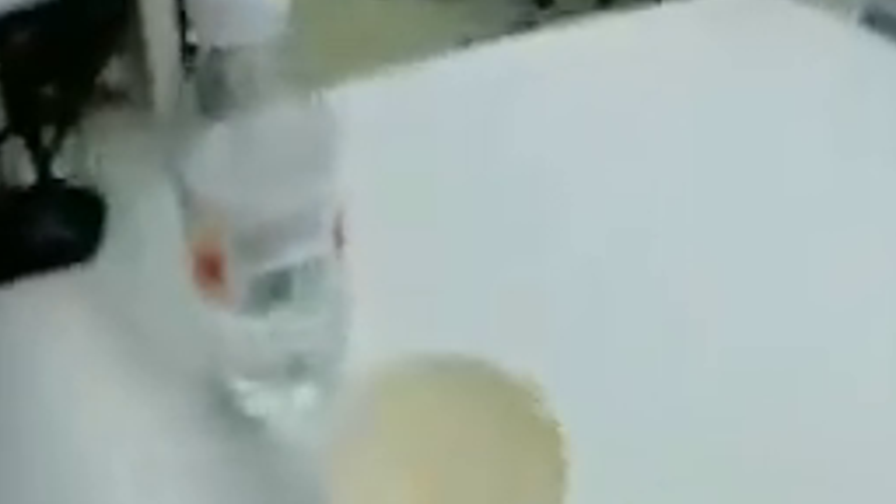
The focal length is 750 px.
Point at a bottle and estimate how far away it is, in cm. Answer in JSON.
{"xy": [260, 138], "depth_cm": 21.9}
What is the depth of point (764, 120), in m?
0.499
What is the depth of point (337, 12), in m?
2.570
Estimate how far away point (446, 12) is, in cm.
251.0
